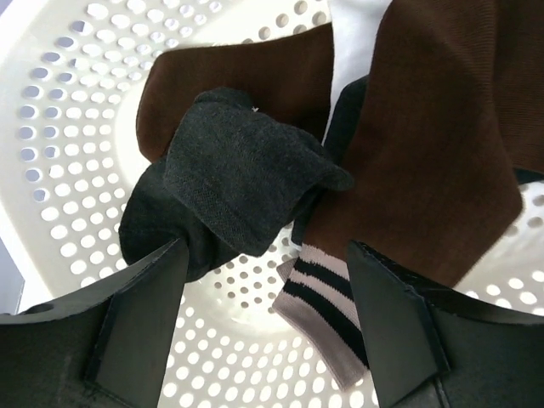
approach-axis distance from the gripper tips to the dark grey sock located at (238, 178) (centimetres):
3.0
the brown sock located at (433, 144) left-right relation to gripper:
right
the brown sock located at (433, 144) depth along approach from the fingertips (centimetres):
2.8
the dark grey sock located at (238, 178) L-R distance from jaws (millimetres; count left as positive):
+15
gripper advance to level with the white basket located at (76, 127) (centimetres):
8.5
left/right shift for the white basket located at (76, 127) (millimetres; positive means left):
+119
